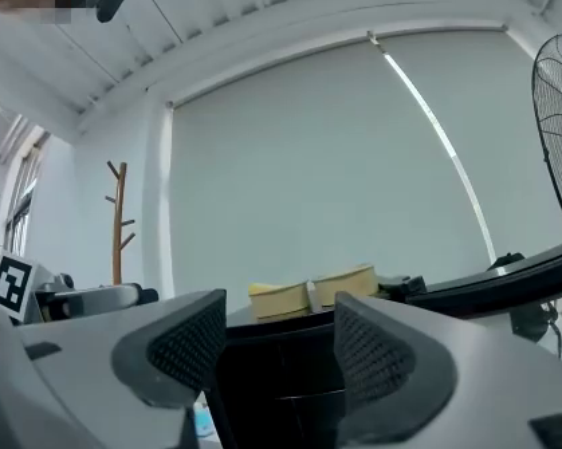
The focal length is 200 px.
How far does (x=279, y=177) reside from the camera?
108.8 centimetres

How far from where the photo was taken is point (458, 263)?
0.830 metres

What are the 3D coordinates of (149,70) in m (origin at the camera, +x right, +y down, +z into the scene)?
(-1.113, -1.250, 1.217)

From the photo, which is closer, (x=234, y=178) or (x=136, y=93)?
(x=234, y=178)

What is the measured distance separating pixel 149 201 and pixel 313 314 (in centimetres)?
115.8

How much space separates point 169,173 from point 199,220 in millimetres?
451

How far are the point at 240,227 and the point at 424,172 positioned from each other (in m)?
1.033

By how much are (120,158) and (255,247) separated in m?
1.224

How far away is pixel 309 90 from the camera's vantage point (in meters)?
1.140

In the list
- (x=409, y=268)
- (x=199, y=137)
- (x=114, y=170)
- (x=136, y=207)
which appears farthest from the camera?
(x=199, y=137)

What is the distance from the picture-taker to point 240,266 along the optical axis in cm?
105.7

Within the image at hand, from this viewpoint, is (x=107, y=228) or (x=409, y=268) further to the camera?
(x=107, y=228)

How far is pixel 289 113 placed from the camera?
3.750ft

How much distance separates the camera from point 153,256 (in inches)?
39.88

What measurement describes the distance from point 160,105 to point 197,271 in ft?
4.311

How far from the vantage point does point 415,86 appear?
98.0cm

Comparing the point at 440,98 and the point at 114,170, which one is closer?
the point at 114,170

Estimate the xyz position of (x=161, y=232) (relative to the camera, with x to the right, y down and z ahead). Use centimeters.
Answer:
(-70.7, 6.1, 111.0)

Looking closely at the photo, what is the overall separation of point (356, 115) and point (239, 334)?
3.954 ft

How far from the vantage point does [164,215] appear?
1155 mm

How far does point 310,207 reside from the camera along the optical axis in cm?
102.6

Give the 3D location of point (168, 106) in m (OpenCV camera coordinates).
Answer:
(-0.953, -0.963, 1.388)

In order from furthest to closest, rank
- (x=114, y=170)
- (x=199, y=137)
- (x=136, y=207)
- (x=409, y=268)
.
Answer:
(x=199, y=137)
(x=136, y=207)
(x=409, y=268)
(x=114, y=170)
